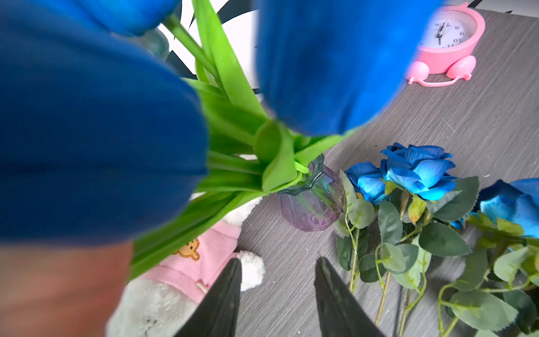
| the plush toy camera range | 228 millimetres |
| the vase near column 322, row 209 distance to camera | 232 millimetres |
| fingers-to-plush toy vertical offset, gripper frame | down by 153 millimetres |
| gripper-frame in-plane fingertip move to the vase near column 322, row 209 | right by 60 millimetres and down by 66 millimetres |
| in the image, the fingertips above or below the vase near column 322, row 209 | below |
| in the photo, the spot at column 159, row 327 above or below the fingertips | below |
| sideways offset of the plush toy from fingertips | left by 137 millimetres |
